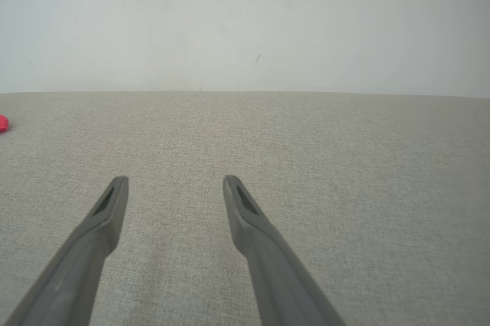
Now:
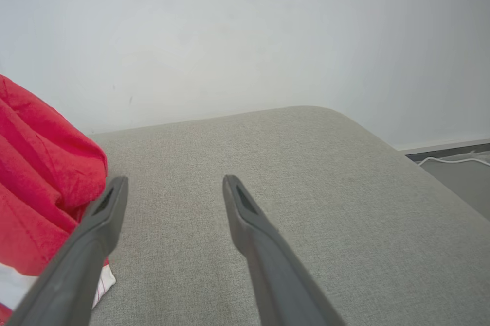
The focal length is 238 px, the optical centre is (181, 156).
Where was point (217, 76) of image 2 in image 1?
[386, 38]
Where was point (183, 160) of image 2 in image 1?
[369, 147]
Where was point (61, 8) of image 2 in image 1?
out of view
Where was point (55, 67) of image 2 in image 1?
[179, 4]
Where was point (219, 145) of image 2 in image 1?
[419, 135]
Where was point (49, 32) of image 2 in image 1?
out of view
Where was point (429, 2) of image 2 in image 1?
out of view
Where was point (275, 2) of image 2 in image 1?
out of view
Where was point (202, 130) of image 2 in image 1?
[380, 108]
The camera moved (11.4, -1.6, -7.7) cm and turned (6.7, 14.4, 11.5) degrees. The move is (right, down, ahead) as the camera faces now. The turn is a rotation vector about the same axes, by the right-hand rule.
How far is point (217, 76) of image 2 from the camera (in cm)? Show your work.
Match in image 1: (386, 38)
Lens distortion: too large to triangulate
Estimated depth ~ 56.0 cm
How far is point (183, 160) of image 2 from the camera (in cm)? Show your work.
Match in image 1: (369, 147)
Lens distortion: small
Without the rotation = (369, 147) rotated by (-6.7, -14.4, -11.5) degrees = (284, 148)
Parallax in x = 284 - 183 = 101 px
Pixels from centre = 284 - 181 = 103 px
Depth = (focal length * move right - pixels from centre * move ahead) / parallax = (238 * 11.4 - 103 * (-7.7)) / 101 = (2713.2 - (-793.1)) / 101 = 3506.3 / 101 = 34.7 cm
